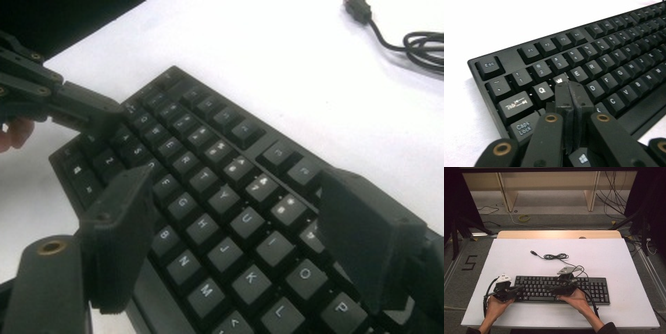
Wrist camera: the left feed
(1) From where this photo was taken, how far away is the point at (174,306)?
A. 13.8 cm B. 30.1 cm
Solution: A
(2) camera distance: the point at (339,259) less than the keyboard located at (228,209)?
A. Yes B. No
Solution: A
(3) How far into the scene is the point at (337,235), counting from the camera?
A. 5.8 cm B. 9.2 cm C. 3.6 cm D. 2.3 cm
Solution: B
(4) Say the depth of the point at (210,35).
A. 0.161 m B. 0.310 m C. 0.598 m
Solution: B
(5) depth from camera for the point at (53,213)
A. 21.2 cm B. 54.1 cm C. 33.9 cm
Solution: A
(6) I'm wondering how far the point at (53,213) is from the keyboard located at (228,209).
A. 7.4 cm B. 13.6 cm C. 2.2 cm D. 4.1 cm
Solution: B
